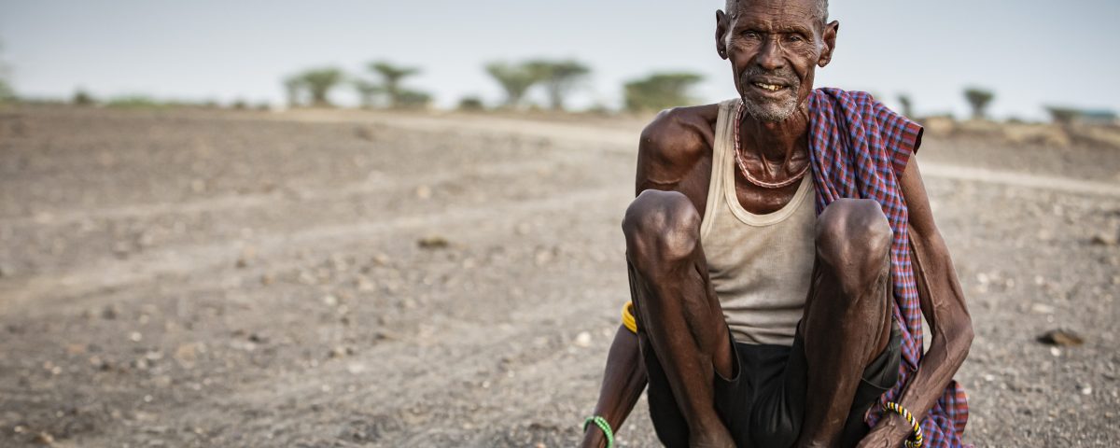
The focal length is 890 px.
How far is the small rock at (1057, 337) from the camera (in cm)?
385.5
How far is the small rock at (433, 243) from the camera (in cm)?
628.9
